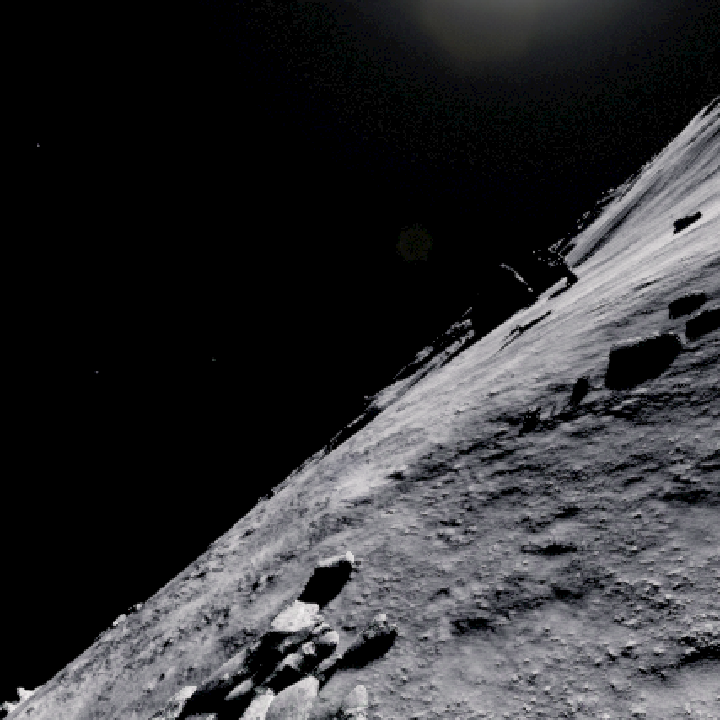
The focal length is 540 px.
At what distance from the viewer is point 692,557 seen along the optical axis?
7.55 metres

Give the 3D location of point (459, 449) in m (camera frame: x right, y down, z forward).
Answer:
(3.26, 2.88, 17.33)

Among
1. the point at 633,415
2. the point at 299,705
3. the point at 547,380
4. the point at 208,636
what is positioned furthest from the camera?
the point at 547,380

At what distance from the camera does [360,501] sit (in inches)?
740

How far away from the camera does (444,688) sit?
319 inches

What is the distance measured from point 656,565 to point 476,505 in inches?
209

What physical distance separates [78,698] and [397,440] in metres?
14.9

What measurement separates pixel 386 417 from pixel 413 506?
23449 millimetres

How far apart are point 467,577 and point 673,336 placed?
8903 mm

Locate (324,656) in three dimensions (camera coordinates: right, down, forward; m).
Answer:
(-0.65, 5.73, 10.63)

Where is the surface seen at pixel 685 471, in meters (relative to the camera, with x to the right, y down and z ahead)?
(5.78, 1.97, 9.31)

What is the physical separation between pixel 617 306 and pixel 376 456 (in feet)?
39.1

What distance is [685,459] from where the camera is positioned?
9.61 m

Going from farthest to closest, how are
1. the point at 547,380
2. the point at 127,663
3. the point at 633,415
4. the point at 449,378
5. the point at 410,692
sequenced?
the point at 449,378
the point at 127,663
the point at 547,380
the point at 633,415
the point at 410,692

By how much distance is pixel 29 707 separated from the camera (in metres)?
23.3

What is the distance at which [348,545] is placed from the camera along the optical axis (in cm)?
1518

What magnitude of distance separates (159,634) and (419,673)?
616 inches

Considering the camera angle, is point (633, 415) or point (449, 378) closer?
point (633, 415)

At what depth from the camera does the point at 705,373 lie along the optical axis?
11880 millimetres

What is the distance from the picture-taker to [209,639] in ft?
49.9

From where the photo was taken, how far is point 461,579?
10458mm

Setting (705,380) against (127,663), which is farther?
(127,663)

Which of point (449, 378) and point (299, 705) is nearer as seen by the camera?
point (299, 705)
